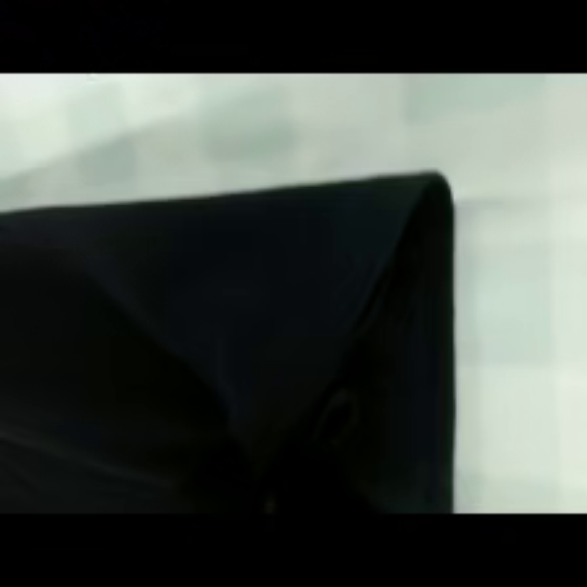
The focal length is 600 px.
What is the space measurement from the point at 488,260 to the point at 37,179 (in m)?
0.218

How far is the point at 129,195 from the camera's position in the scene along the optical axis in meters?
0.268

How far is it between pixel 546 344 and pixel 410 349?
0.043m

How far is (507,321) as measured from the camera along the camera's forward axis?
194 mm

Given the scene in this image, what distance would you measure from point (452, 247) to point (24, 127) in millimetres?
212

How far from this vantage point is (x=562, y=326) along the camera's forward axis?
0.605ft

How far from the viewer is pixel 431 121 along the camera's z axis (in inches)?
7.31

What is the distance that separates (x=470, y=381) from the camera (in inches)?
8.14

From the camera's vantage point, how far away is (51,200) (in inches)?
11.81

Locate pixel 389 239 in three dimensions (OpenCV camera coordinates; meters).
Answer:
(0.045, -0.029, 0.200)

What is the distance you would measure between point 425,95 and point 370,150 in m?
0.024

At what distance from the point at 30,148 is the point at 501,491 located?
258 mm

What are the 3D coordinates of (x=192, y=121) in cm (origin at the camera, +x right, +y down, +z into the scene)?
(-2.4, -8.0, 23.6)

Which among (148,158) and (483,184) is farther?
(148,158)

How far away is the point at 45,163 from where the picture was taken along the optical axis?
0.958ft

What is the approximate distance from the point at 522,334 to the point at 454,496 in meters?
0.070

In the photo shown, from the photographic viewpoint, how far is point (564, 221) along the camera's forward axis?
0.174 metres

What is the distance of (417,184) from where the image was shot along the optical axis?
19.3 cm

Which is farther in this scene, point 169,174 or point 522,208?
point 169,174

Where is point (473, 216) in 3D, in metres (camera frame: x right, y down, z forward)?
(0.068, -0.034, 0.188)

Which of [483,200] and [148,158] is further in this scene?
[148,158]
